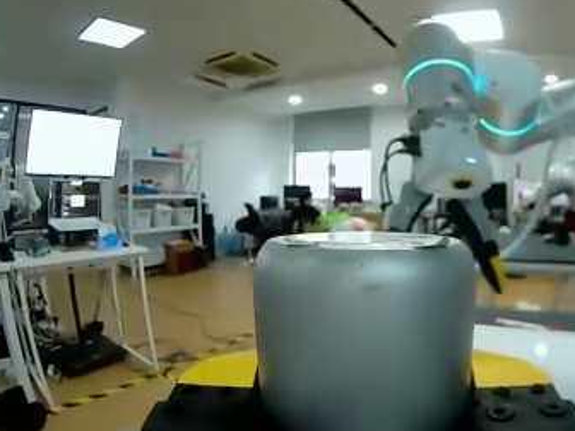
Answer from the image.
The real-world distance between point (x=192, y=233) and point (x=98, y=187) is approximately 3.02 metres.
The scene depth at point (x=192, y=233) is 4.99 metres.
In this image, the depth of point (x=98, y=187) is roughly 2.00 metres.
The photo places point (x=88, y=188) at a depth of 1.95 metres.
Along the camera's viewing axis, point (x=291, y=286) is 0.07 metres out.
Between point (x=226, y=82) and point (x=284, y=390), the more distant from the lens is point (x=226, y=82).
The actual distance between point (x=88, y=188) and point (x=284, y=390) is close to 2.24 metres.
